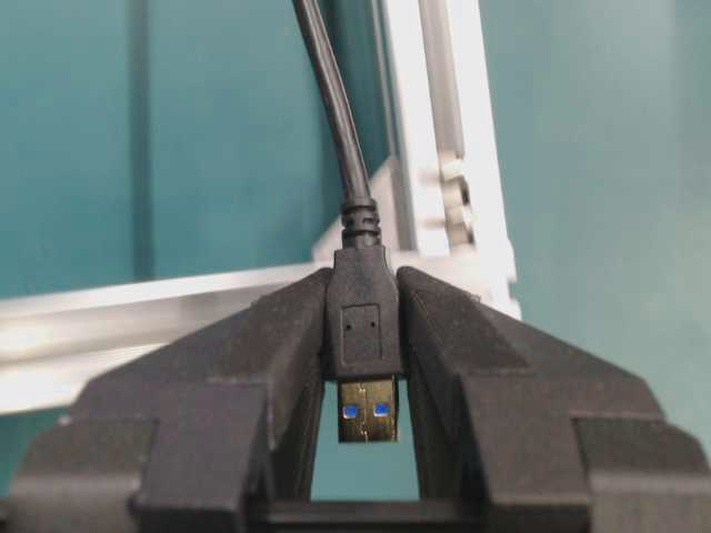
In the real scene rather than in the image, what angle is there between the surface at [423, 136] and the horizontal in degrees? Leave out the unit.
15
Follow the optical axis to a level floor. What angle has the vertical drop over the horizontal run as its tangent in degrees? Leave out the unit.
83
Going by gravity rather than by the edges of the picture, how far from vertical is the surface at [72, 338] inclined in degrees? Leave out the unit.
71
